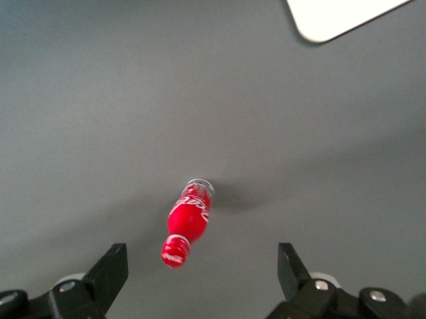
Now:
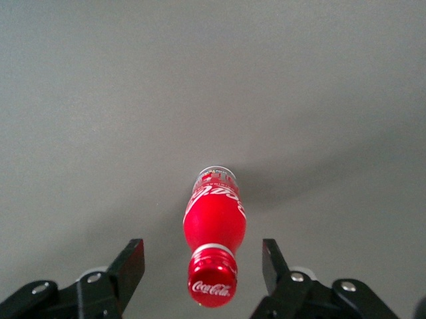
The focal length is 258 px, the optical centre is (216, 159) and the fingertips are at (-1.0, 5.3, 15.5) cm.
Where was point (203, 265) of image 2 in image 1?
[171, 246]
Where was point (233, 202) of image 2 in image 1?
[200, 210]
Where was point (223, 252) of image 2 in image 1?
[184, 241]
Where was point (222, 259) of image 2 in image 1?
[182, 244]
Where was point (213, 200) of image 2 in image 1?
[187, 208]
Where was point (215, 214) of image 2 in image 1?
[187, 218]
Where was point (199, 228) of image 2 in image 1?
[176, 225]
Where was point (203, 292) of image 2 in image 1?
[170, 260]
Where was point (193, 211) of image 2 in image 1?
[174, 213]
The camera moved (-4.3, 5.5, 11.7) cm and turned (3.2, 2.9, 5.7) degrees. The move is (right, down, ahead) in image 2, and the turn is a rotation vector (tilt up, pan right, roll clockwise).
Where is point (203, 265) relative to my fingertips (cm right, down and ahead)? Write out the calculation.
In image 1: (171, 246)
Lens distortion: small
Corrected for the turn = (171, 246) rotated by (-3.2, -2.9, -5.7) degrees = (166, 268)
Shift in x = 166 - 203 = -37 px
Pixels from centre = 166 - 216 = -50 px
Depth = (focal length * move right - pixels from centre * move ahead) / shift = (258 * (-4.3) - (-50) * 11.7) / (-37) = (-1109.4 - (-585)) / (-37) = -524.4 / (-37) = 14.2 cm
Right of the camera = (x - centre x) * depth / focal length = (203 - 216) * 14.2 / 258 = -0.7 cm
Down from the camera = (y - centre y) * depth / focal length = (265 - 159) * 14.2 / 258 = 5.8 cm
From the fingertips = (right, down, depth) - fingertips = (-0.7, 5.8, 14.2) - (-1.0, 5.3, 15.5) = (0.3, 0.5, -1.3) cm
If I closed now, would that point be between the fingertips? yes
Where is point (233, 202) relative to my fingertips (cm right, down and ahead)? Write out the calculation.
In image 1: (200, 210)
Lens distortion: small
Corrected for the turn = (200, 210) rotated by (-3.2, -2.9, -5.7) degrees = (193, 227)
Shift in x = 193 - 233 = -40 px
Pixels from centre = 193 - 216 = -23 px
Depth = (focal length * move right - pixels from centre * move ahead) / shift = (258 * (-4.3) - (-23) * 11.7) / (-40) = (-1109.4 - (-269.1)) / (-40) = -840.3 / (-40) = 21.0 cm
Right of the camera = (x - centre x) * depth / focal length = (233 - 216) * 21.0 / 258 = 1.4 cm
Down from the camera = (y - centre y) * depth / focal length = (202 - 159) * 21.0 / 258 = 3.5 cm
From the fingertips = (right, down, depth) - fingertips = (1.4, 3.5, 21.0) - (-1.0, 5.3, 15.5) = (2.4, -1.8, 5.5) cm
If I closed now, would that point be between the fingertips? no
